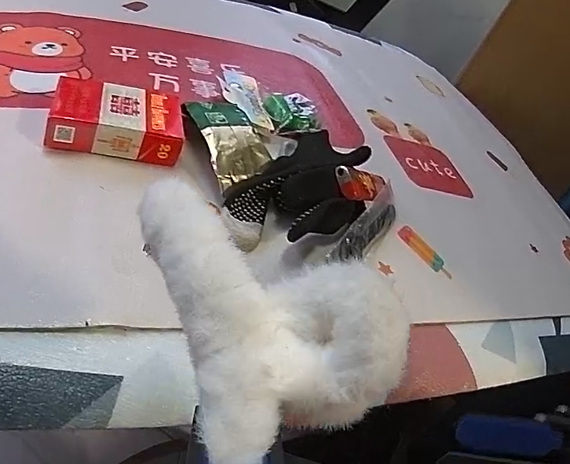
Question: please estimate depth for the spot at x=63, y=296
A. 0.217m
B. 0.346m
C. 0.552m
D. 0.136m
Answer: A

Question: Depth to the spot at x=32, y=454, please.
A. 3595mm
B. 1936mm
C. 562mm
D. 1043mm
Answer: C

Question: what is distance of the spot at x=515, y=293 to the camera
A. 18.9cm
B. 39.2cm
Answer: B

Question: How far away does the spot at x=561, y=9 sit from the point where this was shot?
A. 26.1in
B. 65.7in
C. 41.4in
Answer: A

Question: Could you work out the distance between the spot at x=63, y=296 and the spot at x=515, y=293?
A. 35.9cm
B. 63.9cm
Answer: A

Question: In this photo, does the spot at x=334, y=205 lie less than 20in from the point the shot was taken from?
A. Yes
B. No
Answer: A

